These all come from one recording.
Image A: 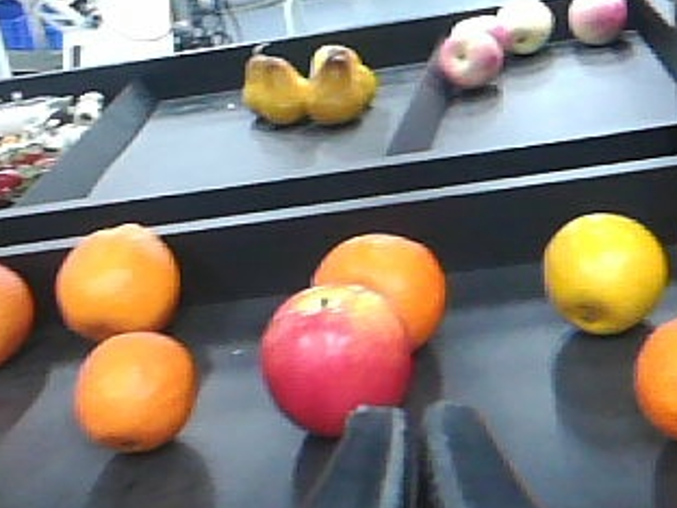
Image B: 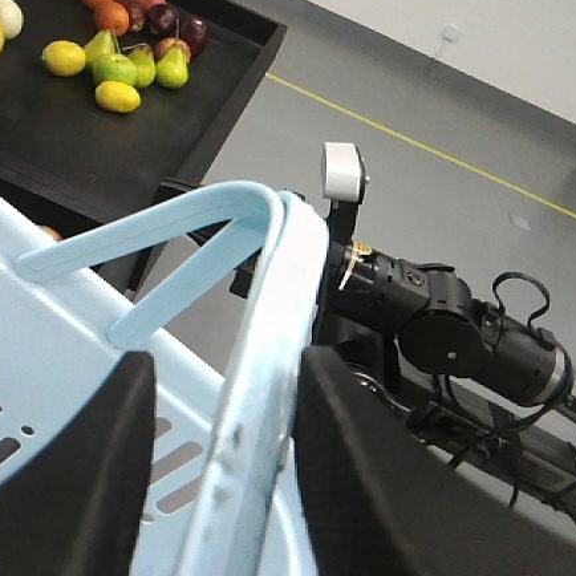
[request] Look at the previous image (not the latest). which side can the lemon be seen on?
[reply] right
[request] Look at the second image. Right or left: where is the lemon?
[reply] left
